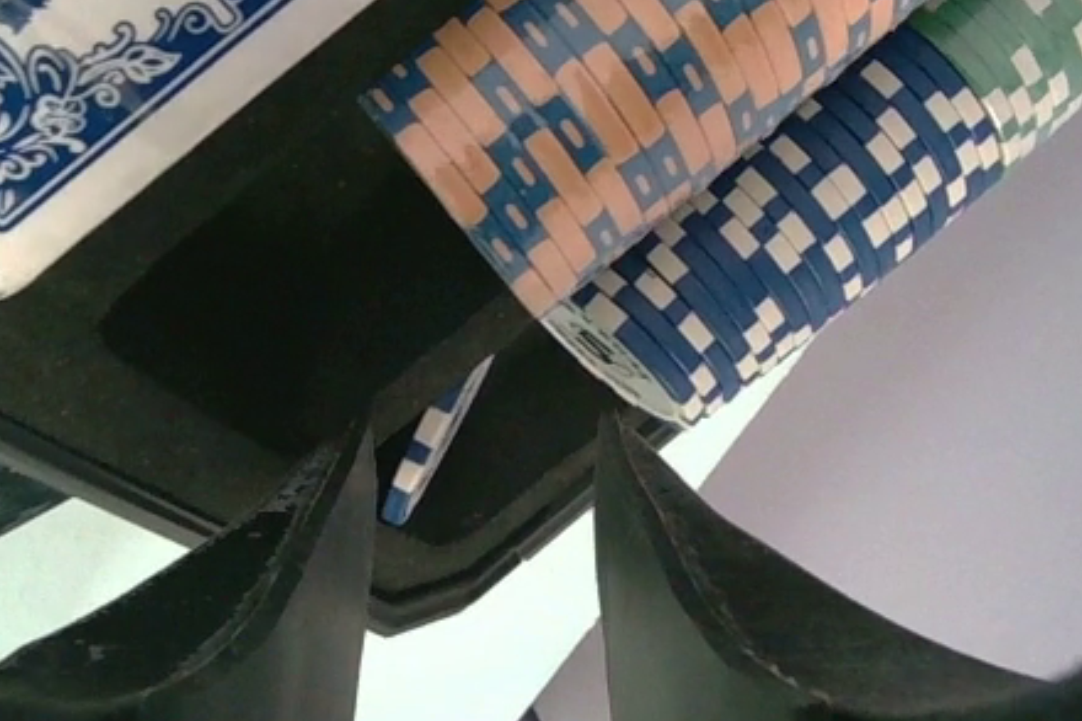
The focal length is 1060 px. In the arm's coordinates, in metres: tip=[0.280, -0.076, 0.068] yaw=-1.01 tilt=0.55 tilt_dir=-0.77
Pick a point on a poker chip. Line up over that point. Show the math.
Poker chip: pixel (443, 417)
Going straight down, the gripper lands at: (452, 402)
Error right in the image ~ -0.002 m
Error up in the image ~ -0.003 m
Image right, in the arm's axes = (cos(yaw), sin(yaw)) = (cos(-1.01), sin(-1.01)) = (0.532, -0.847)
Image up, in the arm's axes = (-sin(yaw), cos(yaw)) = (0.847, 0.532)
Move = error right * image right + error up * image up = -0.002 * (0.532, -0.847) + (-0.003) * (0.847, 0.532) = (-0.004, 0.000) m
Target = tip + move = (0.280, -0.076) + (-0.004, 0.000) = (0.276, -0.076) m
Distance to move = sqrt((-0.004)**2 + 0.000**2) = 0.004 m
Already lined up (within 0.02 m)? 0.004 < 0.02, so yes
